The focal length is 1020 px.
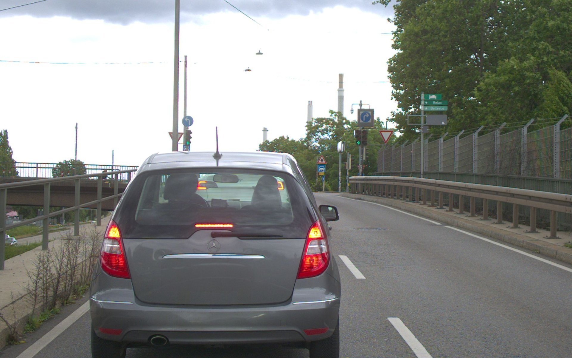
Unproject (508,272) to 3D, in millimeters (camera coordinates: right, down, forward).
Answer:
(3068, 1320, 13957)

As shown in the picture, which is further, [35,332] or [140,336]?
[35,332]

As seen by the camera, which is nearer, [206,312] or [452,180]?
[206,312]

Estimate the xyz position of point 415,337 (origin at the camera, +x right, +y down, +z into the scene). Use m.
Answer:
(1.13, 1.39, 8.82)

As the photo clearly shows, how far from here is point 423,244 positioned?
1840cm

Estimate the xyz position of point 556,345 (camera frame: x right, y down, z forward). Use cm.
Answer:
(230, 143, 863)

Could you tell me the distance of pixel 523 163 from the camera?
23932mm

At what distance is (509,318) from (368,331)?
162 cm

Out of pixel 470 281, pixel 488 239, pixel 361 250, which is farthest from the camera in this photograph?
pixel 488 239

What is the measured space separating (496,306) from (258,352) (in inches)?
178

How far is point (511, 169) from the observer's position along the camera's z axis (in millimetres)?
25291

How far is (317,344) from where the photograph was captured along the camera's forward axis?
672 centimetres

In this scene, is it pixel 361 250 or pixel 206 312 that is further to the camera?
pixel 361 250

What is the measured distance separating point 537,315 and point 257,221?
14.0 ft

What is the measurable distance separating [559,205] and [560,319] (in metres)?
8.34

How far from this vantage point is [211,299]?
22.2ft

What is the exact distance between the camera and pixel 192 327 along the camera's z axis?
6.69 meters

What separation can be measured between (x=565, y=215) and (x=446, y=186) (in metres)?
10.8

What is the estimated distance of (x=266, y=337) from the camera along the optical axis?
670 centimetres

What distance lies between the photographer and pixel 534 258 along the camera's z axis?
15.9 meters

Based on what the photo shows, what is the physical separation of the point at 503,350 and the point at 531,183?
14551 mm

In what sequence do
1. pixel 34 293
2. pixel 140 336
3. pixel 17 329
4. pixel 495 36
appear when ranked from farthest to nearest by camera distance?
pixel 495 36 > pixel 34 293 > pixel 17 329 > pixel 140 336

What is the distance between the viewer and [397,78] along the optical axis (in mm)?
45122
